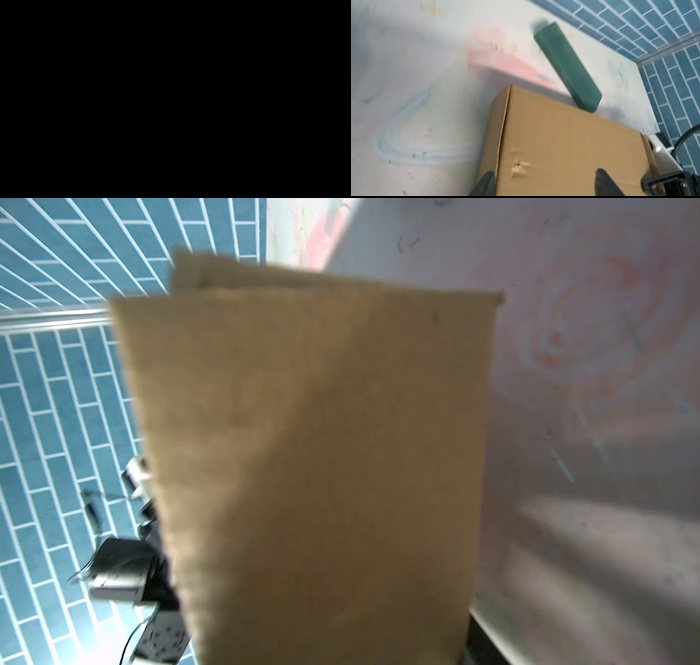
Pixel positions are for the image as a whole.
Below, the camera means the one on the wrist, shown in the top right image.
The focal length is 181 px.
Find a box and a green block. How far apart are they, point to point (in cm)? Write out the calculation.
Box: pixel (572, 162), depth ≈ 22.1 cm
Green block: pixel (567, 66), depth ≈ 38.0 cm
Offset across the image ≈ 11.4 cm
Depth offset = 38.0 - 22.1 = 15.9 cm
Straight-line distance = √(offset across the image² + depth offset²) = √(11.4² + 15.9²) = 19.6 cm
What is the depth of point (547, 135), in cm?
21.6
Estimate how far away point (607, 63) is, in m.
0.588
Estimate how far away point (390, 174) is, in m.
0.166
